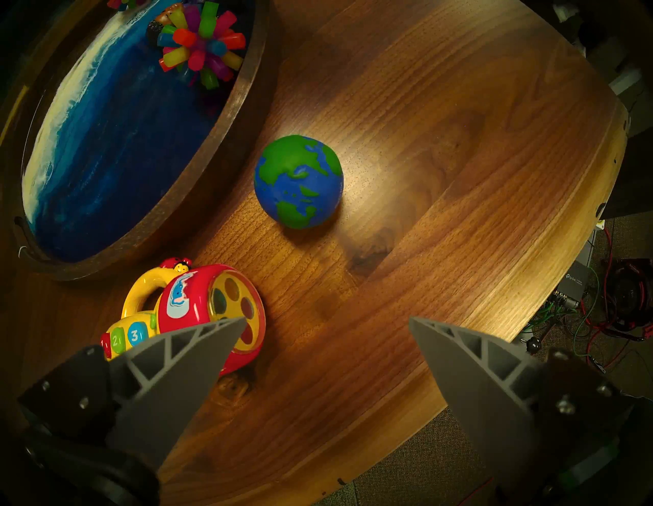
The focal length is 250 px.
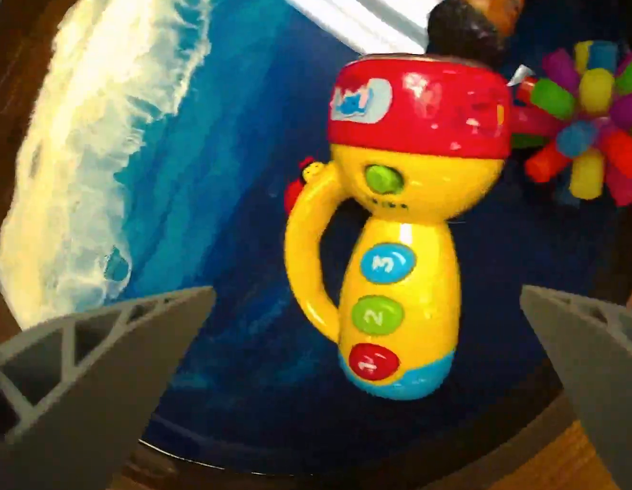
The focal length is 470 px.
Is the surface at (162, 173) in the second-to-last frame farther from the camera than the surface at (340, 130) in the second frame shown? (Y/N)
Y
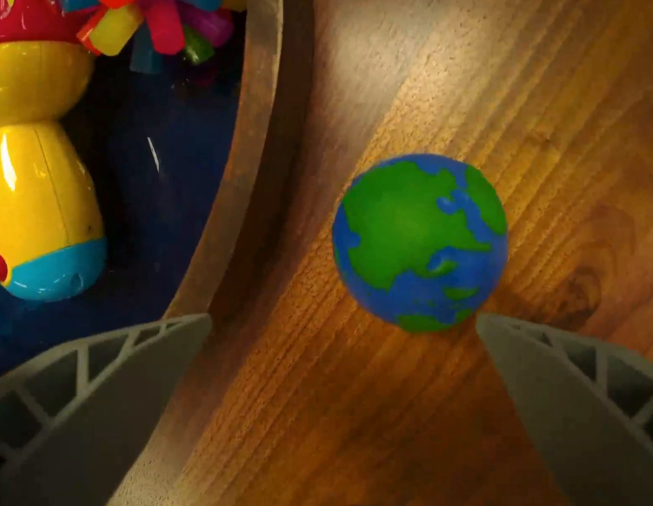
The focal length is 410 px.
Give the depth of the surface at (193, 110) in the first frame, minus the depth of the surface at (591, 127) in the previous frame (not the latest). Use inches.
1.8 inches
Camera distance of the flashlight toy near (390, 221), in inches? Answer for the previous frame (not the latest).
7.4 inches
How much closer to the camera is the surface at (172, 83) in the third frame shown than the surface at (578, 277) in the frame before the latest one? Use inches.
1.6 inches
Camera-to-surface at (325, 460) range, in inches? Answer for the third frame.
8.6 inches
